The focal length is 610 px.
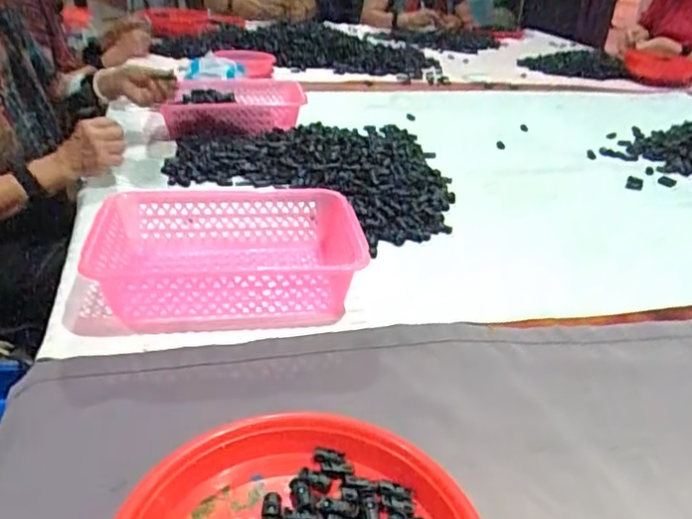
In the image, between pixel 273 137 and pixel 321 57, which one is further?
pixel 321 57

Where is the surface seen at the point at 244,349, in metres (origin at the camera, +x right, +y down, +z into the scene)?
(-0.106, 0.093, 0.627)

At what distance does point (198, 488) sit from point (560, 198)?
756mm

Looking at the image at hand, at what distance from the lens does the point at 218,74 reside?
60.20 inches

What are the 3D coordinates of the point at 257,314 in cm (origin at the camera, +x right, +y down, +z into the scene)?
(-10.2, 6.3, 69.4)

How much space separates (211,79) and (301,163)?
57.4 cm

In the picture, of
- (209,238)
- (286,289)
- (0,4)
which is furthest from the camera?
(0,4)

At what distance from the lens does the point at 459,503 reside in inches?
18.00

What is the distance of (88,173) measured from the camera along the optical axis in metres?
0.96

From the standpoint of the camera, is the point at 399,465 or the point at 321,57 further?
the point at 321,57

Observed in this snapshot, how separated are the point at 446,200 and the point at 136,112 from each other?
73.5 cm

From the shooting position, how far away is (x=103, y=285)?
2.054ft

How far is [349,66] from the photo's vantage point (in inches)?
75.66

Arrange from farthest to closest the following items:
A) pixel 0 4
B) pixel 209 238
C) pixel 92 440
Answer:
1. pixel 0 4
2. pixel 209 238
3. pixel 92 440

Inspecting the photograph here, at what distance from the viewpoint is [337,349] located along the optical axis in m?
0.64

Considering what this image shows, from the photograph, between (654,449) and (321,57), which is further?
(321,57)

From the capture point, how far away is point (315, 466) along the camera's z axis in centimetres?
49.6

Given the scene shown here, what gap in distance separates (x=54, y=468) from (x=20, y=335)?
0.57 m

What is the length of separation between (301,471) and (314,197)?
431 mm

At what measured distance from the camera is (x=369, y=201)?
0.91m

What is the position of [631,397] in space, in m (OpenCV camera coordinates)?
(0.278, 0.134, 0.596)

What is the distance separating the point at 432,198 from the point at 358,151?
0.17 meters

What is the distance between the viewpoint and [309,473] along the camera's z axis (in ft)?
1.60
